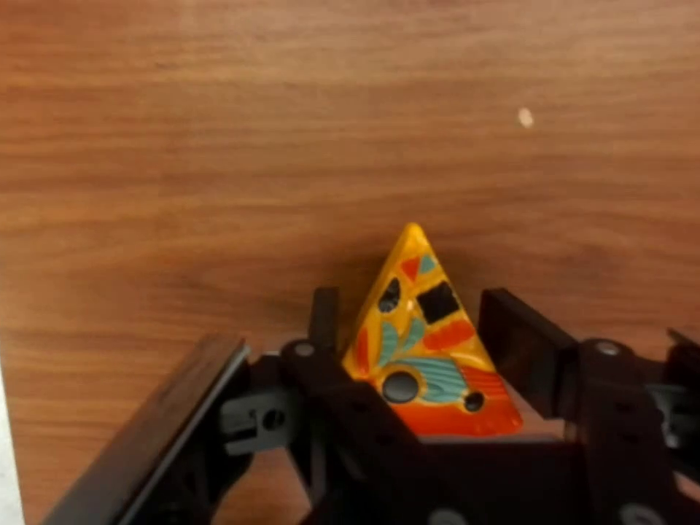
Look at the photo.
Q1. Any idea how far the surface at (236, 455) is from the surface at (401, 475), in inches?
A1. I get 2.0 in.

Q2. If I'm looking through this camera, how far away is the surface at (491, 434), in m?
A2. Depth: 0.146 m.

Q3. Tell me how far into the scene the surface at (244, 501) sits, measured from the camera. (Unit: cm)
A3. Approximately 20.9 cm.

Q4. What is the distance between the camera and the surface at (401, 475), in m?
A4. It's 0.077 m away.

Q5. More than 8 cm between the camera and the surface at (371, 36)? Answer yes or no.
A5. yes

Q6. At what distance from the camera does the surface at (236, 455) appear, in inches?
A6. Estimated at 4.5 in.

